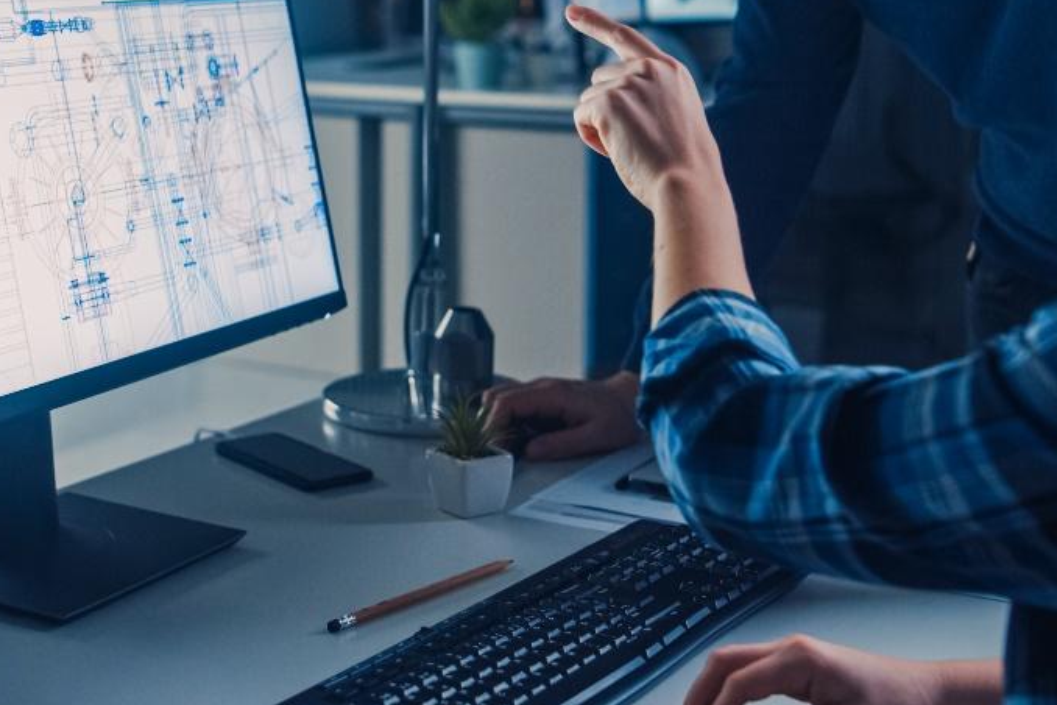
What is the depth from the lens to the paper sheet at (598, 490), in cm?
134.5
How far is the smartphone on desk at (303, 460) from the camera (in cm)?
143.9
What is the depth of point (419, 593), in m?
1.125
